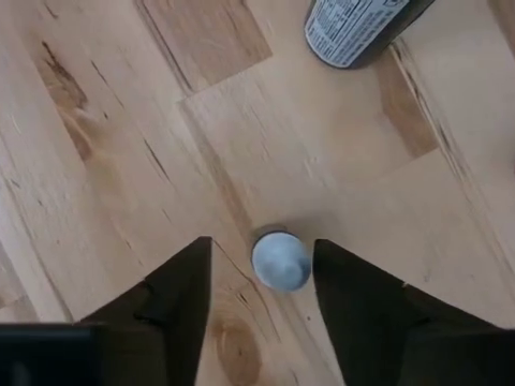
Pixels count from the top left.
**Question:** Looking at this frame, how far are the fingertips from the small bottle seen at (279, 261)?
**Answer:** 0.013 m

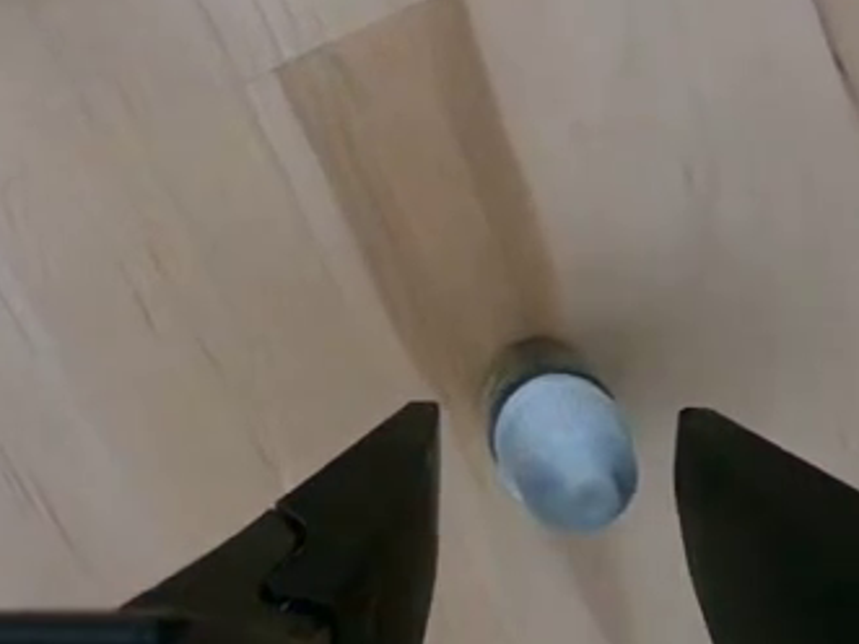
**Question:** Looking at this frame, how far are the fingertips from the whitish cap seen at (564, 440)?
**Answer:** 0.014 m

